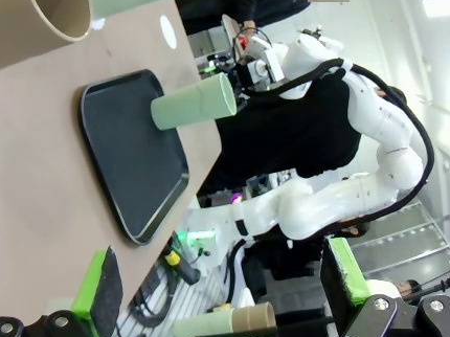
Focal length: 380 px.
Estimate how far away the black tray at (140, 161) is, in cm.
66.4
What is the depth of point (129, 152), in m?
0.64
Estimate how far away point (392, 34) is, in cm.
423.4
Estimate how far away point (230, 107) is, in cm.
72.6
